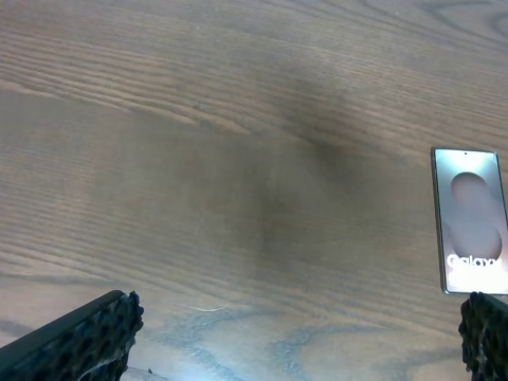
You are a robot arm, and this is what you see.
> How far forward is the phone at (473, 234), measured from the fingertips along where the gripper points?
Roughly 245 millimetres.
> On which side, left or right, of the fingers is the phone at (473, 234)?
Right, judging by the image.
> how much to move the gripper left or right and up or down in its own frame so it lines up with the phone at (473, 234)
Go 189 millimetres right and 135 millimetres down.
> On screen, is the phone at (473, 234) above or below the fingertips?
In the photo, the phone at (473, 234) is above the fingertips.
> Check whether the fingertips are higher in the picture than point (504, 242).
No.
